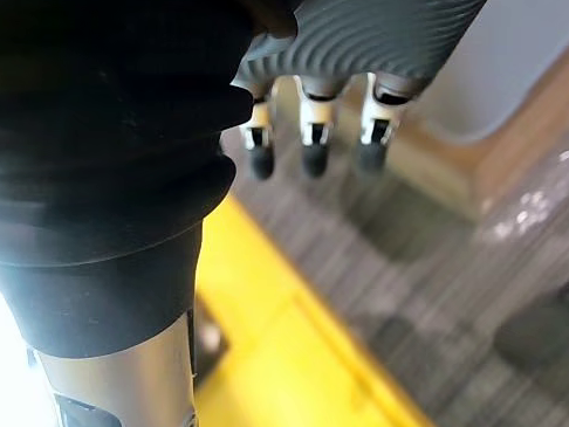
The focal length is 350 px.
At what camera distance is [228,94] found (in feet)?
0.215

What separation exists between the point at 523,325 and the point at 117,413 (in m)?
0.561

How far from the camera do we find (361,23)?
0.077m

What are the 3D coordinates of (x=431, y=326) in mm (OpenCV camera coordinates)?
(216, 168, 541)

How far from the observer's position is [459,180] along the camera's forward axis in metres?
0.476

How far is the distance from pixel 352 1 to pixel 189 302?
71 millimetres

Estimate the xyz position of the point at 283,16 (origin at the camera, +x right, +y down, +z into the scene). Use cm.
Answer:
(0.0, -3.5, 6.4)

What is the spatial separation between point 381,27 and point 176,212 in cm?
5.8

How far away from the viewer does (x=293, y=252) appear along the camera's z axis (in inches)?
26.44

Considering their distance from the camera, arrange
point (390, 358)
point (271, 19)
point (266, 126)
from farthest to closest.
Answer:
1. point (390, 358)
2. point (266, 126)
3. point (271, 19)

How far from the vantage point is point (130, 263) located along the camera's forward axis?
0.202 feet

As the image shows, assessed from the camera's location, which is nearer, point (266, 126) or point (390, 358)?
point (266, 126)

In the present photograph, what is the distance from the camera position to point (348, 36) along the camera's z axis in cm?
8.1

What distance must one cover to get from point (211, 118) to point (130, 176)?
0.057 ft

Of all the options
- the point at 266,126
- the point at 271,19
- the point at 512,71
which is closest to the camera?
the point at 271,19

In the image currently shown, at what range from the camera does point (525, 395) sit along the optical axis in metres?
0.477

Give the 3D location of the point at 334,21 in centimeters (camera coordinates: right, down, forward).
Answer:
(1.1, -4.1, 7.7)

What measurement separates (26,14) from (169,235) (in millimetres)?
37

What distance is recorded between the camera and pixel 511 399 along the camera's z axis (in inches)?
18.95

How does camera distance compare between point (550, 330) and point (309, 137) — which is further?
point (550, 330)

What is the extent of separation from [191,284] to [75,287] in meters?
0.023

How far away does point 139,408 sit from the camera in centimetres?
7.7

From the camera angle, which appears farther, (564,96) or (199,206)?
(564,96)
